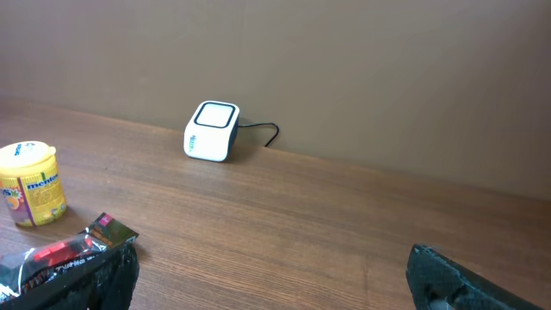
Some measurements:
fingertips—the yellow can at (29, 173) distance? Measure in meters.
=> 0.353 meters.
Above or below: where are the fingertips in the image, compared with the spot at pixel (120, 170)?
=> Below.
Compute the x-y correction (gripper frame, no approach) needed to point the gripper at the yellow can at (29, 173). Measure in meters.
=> 0.278 meters to the left; 0.080 meters down.
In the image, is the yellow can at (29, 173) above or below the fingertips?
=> Above.
